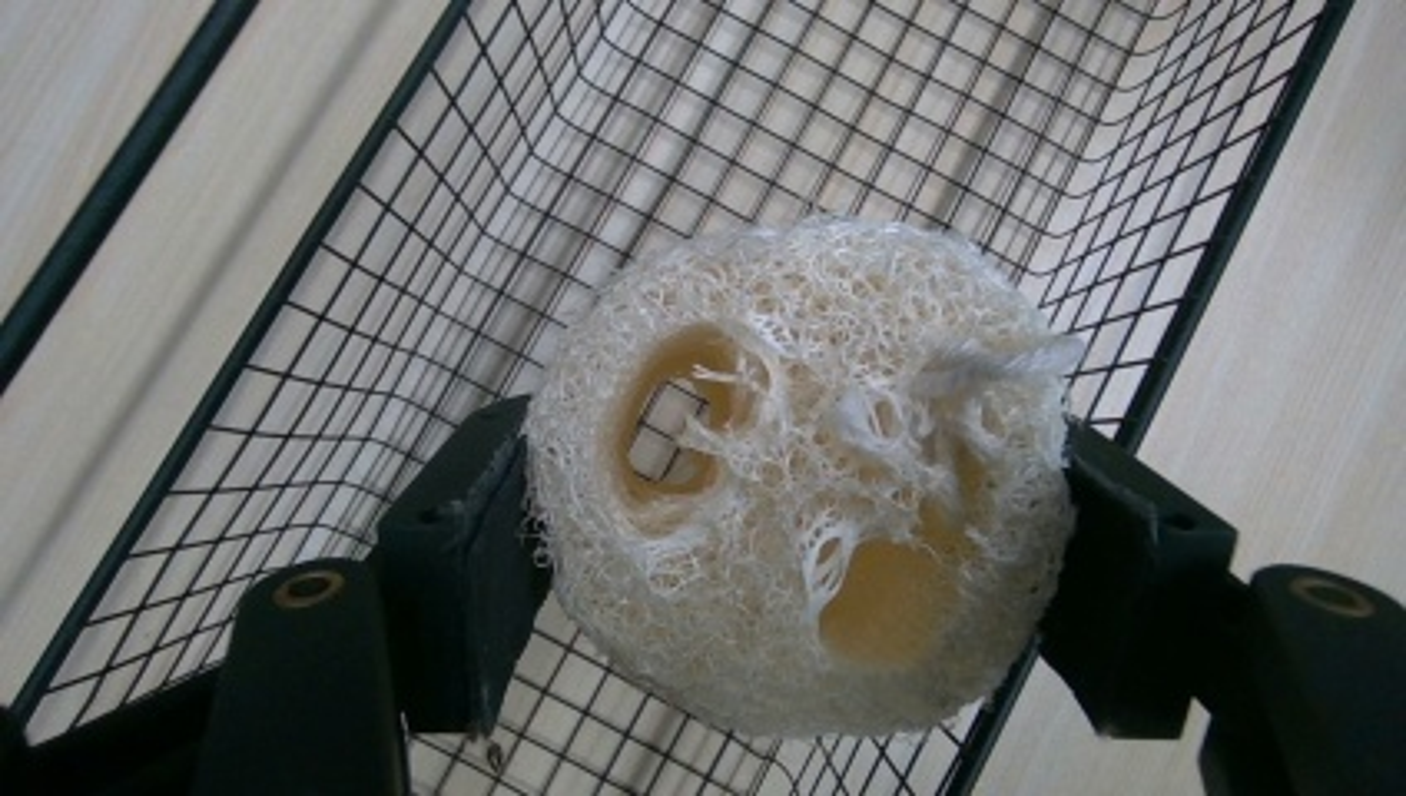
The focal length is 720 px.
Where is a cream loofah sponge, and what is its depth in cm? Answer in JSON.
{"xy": [807, 585], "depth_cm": 7.7}
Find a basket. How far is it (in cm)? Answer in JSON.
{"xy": [601, 127], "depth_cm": 20.8}
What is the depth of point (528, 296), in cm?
20.4
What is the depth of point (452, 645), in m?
0.069
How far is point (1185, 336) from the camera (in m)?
0.129
